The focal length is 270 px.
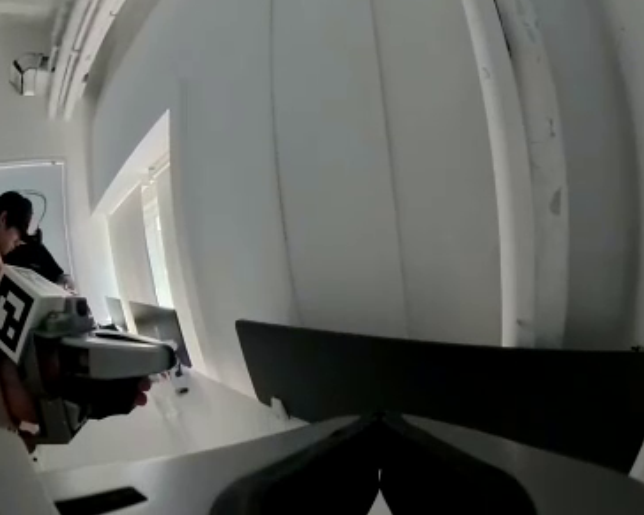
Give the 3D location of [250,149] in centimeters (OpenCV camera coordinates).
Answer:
(-20.3, -29.8, 73.5)

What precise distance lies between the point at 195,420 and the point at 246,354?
0.265 meters

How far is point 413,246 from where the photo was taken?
484 mm

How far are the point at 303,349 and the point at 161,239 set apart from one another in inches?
57.41

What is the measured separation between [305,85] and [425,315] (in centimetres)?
58.9

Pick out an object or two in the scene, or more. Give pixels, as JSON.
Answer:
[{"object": "person", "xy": [4, 236]}]

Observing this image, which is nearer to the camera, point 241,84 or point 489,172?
point 489,172

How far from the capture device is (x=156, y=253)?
1.689 metres

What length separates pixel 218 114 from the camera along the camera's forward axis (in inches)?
32.25

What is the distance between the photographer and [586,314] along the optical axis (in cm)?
27.6

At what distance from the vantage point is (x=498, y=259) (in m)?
0.387

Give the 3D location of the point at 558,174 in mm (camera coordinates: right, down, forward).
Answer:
(305, -121, 266)

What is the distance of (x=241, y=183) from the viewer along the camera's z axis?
2.527 feet

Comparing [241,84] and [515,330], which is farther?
[241,84]

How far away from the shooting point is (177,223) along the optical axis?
1.034m

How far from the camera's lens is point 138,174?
5.510 feet

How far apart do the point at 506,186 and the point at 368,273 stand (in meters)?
0.324

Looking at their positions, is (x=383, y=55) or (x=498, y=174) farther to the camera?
(x=383, y=55)
